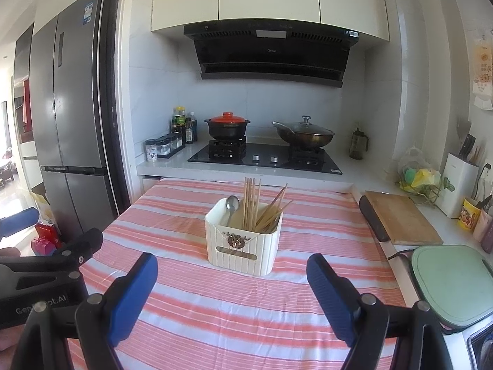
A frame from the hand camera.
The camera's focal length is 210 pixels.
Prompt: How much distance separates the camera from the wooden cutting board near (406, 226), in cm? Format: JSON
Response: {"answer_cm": 48.7}

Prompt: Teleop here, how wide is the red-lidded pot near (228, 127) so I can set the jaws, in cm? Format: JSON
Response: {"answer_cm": 20.2}

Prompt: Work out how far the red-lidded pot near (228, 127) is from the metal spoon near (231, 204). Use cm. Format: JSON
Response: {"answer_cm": 64.5}

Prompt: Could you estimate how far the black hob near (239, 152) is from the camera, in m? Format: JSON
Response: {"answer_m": 1.126}

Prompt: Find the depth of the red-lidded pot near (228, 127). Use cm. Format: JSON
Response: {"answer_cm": 107.3}

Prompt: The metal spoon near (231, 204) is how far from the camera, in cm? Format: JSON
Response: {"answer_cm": 54.6}

